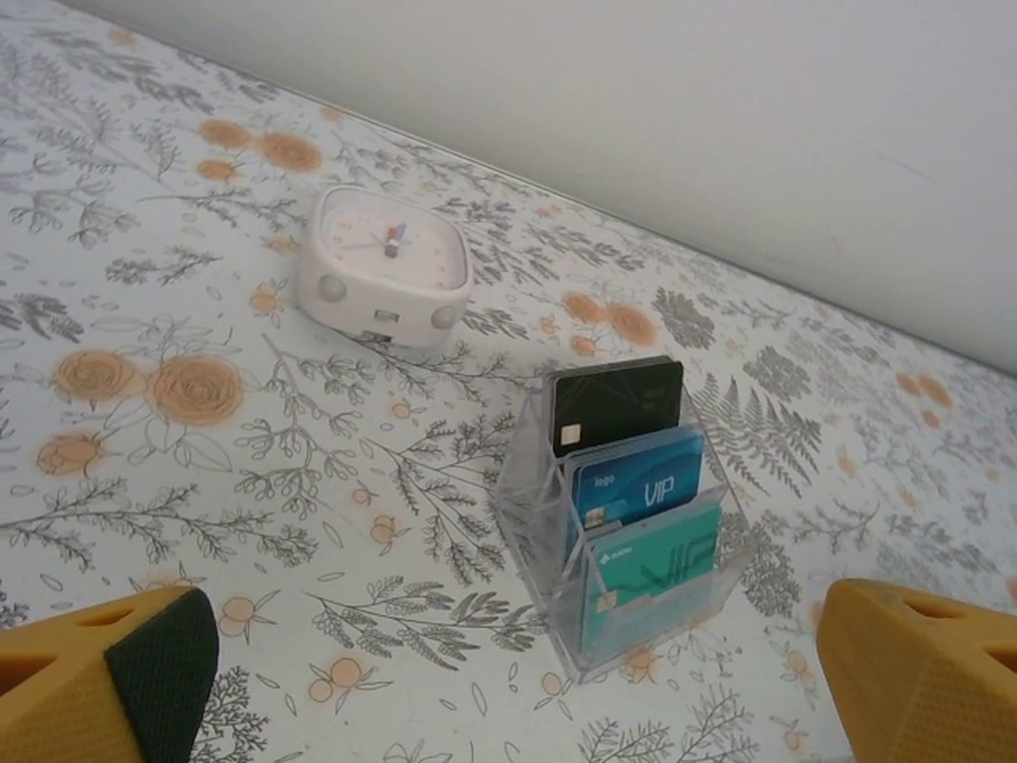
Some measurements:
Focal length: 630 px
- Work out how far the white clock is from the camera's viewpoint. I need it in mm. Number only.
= 339
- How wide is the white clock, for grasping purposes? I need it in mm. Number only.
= 88
